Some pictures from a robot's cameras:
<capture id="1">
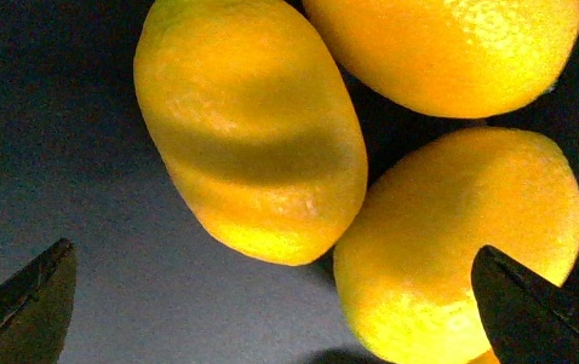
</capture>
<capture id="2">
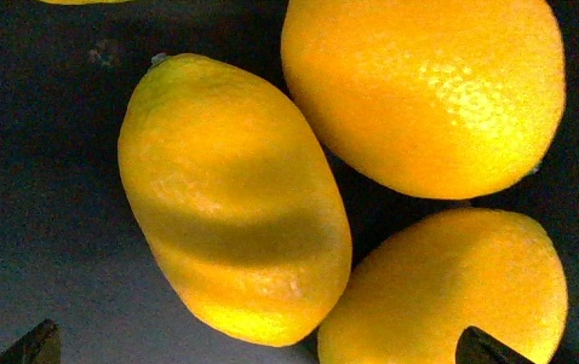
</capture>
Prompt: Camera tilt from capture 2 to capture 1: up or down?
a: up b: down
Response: b

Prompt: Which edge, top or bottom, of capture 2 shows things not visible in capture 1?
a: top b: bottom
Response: a

